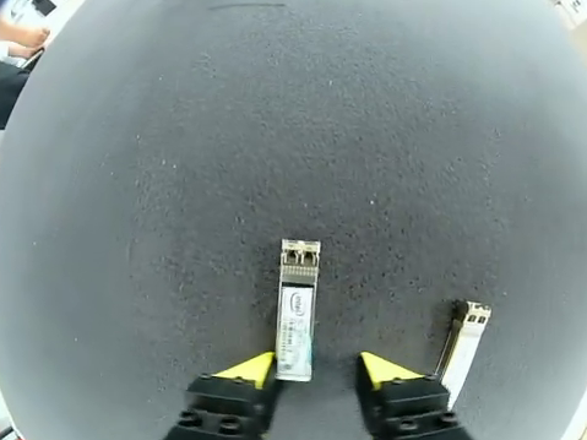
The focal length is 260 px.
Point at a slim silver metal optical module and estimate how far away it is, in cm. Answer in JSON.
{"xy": [298, 253], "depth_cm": 9.5}
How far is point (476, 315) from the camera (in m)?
0.096
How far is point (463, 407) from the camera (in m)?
0.107
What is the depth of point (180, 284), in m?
0.100
